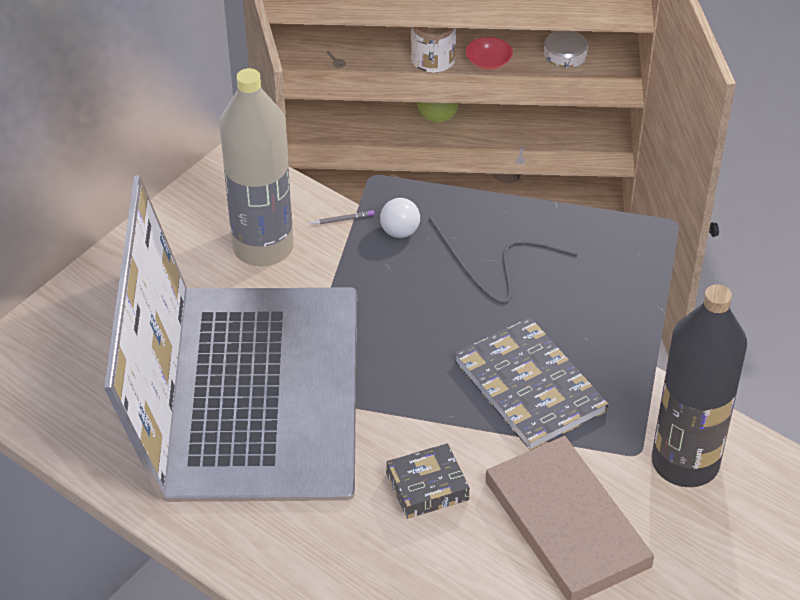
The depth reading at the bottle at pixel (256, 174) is 2.29 metres.
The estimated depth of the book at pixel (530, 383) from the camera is 2.25 metres.
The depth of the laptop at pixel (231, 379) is 2.26 metres.
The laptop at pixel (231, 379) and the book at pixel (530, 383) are 0.39 metres apart.
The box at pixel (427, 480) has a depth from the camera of 2.13 metres.
